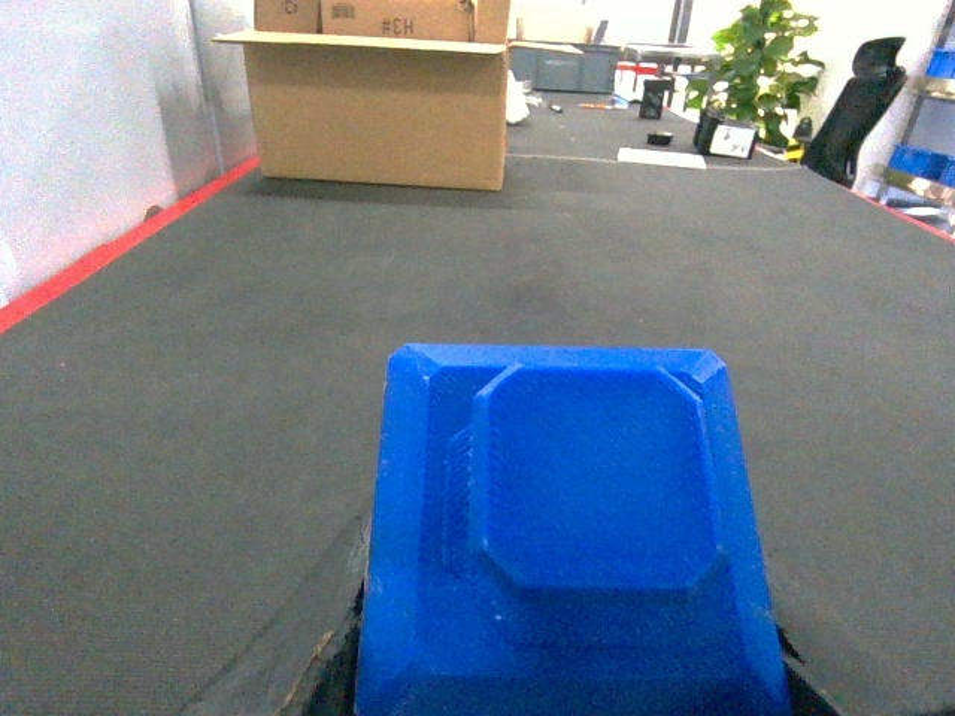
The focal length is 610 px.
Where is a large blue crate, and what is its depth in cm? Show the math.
Position in the image: (564, 566)
Edges: (373, 531), (755, 531)
Size in pixels = 755 - 373 = 382 px
Physical size ≈ 4.3 cm
Depth = focal length × physical size / size in pixels = 610 × 4.3 / 382 = 6.9 cm
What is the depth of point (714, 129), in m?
1.573
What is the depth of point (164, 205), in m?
0.973
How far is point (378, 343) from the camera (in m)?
0.609
